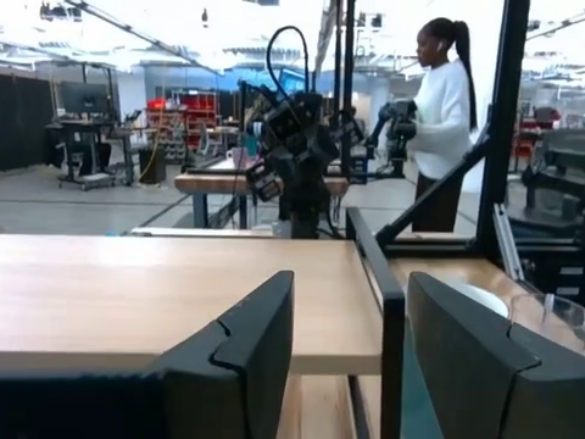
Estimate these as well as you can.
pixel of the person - 441,122
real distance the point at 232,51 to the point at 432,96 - 329 cm
